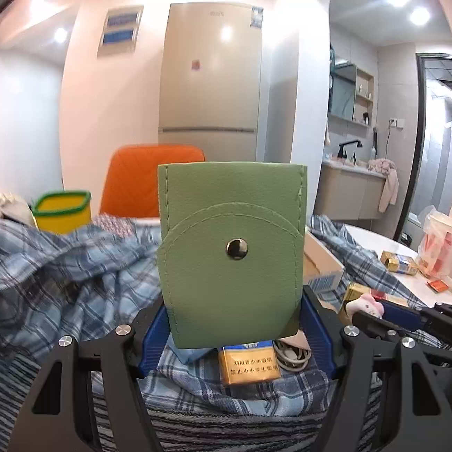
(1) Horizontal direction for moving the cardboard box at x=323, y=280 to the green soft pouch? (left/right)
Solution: left
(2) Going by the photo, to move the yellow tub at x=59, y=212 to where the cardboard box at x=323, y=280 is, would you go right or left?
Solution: right
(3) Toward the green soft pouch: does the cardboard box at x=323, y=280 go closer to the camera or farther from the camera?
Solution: closer
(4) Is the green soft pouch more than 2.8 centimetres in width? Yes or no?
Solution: yes
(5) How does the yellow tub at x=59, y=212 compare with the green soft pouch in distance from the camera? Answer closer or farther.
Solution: farther
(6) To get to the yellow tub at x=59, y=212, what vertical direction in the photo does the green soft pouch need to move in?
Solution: up
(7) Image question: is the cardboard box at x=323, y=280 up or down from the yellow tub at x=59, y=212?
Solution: down
